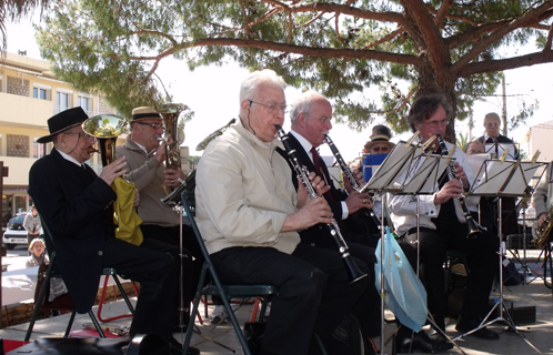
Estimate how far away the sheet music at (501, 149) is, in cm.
597.3
